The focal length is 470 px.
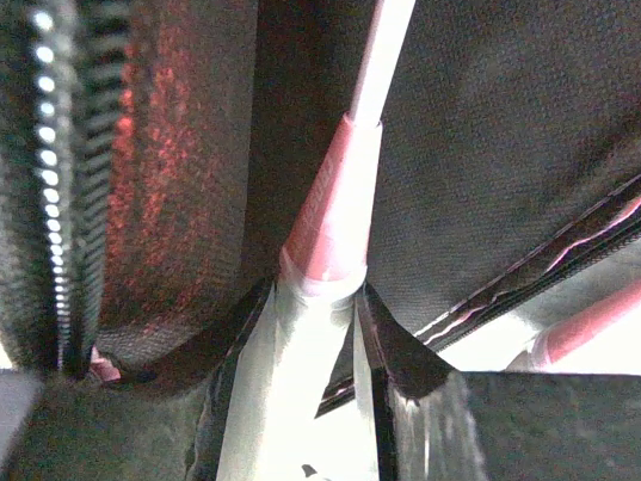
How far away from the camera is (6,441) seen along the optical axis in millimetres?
32

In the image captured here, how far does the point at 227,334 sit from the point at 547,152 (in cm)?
8.6

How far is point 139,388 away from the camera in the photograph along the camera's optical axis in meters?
0.067

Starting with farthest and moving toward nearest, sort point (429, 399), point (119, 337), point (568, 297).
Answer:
point (568, 297), point (119, 337), point (429, 399)

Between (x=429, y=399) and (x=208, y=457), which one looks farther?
(x=208, y=457)

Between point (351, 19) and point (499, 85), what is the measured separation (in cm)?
4.8

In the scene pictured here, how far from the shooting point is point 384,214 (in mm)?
158

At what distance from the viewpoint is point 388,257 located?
0.545 feet

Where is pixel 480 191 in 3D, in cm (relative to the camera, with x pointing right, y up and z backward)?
(4.4, 1.4, -12.9)

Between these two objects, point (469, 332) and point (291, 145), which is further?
point (291, 145)

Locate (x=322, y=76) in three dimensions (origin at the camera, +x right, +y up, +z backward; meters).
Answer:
(0.001, 0.053, -0.151)

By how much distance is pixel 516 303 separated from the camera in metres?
0.136

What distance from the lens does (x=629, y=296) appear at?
3.91 inches

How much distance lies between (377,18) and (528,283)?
8.2 cm

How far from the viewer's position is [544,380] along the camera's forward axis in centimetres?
3.3

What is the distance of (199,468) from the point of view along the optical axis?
62mm

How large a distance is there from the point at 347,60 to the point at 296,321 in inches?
3.15

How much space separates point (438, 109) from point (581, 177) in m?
0.041

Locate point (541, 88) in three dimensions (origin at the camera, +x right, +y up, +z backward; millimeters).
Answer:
(51, 35, -106)

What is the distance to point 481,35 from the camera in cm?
11.1

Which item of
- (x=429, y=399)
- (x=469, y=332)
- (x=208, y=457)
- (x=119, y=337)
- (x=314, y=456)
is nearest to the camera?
(x=429, y=399)

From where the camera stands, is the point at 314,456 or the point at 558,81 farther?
the point at 314,456

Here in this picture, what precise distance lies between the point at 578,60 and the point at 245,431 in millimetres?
103
